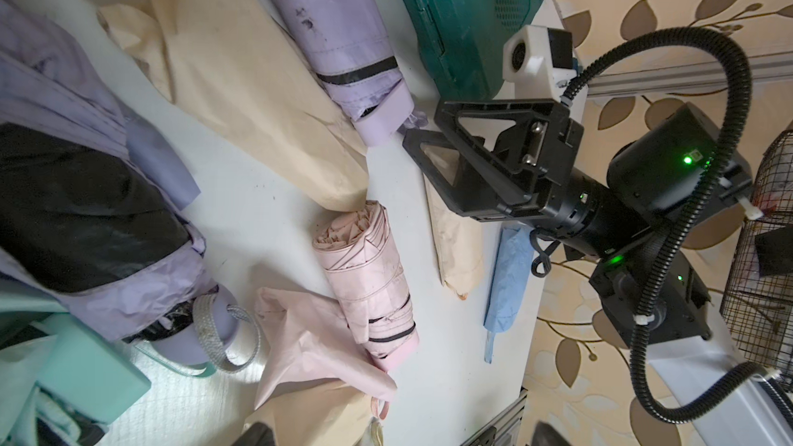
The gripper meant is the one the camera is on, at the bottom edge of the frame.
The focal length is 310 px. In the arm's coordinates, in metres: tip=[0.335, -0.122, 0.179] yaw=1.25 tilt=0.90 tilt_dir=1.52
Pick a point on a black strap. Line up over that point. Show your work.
Black strap: at (358, 75)
Spot straight below the gripper: (237, 326)
Error right in the picture ≈ 0.098 m
Error up in the picture ≈ 0.132 m
Picture right, in the arm's axes = (cos(yaw), sin(yaw)) = (cos(1.25), sin(1.25)) = (0.315, 0.949)
Picture up, in the arm's axes = (-sin(yaw), cos(yaw)) = (-0.949, 0.315)
Move = error right × picture right + error up × picture up = 0.098 × (0.315, 0.949) + 0.132 × (-0.949, 0.315) = (-0.094, 0.135) m
Goal = tip + move = (0.335, -0.122) + (-0.094, 0.135) = (0.241, 0.013) m
Length of the move = √((-0.094)² + 0.135²) = 0.165 m
Already lined up (within 0.02 m)? 0.165 ≥ 0.02, so no
